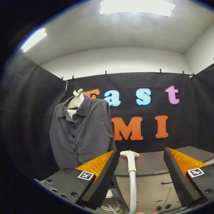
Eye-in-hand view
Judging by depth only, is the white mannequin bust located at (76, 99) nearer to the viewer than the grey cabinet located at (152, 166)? nope
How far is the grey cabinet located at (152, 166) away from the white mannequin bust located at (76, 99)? 65.4 cm
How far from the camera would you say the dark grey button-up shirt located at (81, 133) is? 52.5 cm
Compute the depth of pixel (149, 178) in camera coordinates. 29.4 cm
